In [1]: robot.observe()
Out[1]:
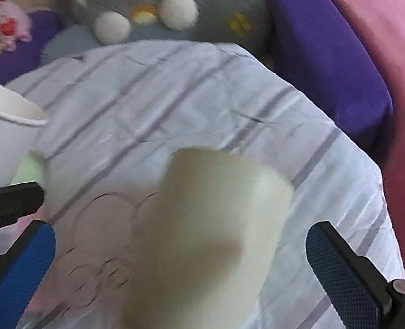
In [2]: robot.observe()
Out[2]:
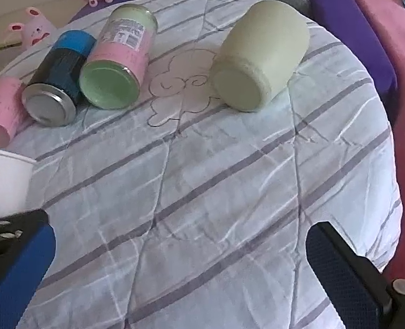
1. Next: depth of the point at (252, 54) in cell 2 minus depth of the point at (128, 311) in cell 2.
58mm.
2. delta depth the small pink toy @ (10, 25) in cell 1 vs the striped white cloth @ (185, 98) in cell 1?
371mm.
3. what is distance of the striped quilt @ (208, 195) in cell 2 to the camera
228mm.
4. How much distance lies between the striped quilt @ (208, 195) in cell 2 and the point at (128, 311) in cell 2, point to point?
103mm.
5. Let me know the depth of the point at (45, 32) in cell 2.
628mm.
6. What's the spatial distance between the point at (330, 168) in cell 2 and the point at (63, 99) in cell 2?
256mm.
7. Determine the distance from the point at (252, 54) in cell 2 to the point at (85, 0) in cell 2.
894mm.
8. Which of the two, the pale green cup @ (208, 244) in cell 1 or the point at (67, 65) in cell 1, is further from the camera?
The point at (67, 65) in cell 1.
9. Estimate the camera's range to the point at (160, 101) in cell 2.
304mm.
